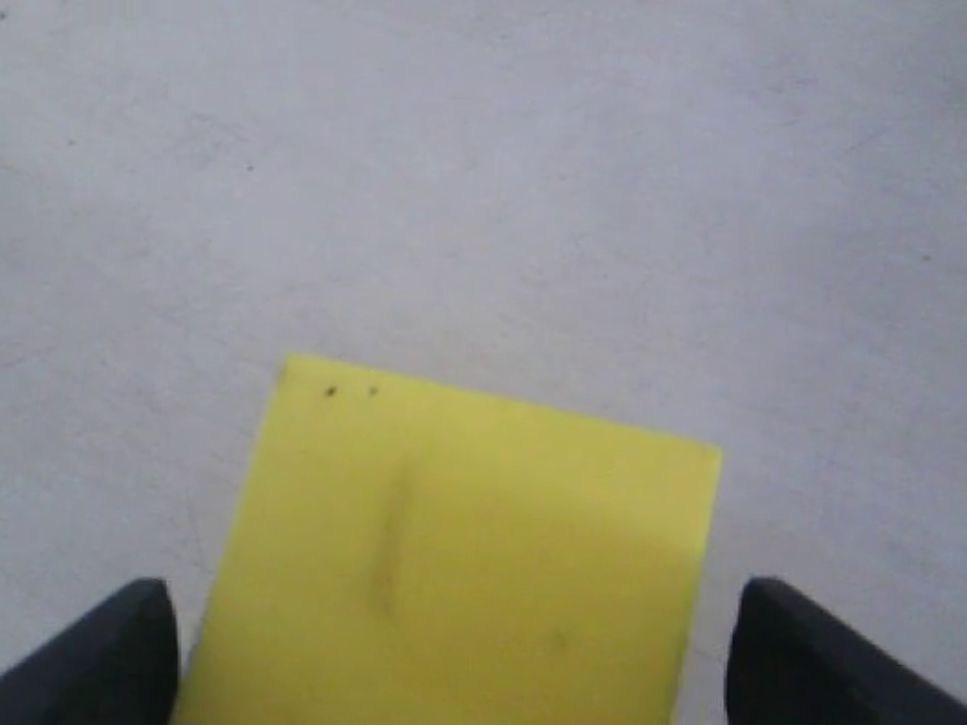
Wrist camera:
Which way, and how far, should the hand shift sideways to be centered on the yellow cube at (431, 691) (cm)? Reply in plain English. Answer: Maybe 0.3 cm left.
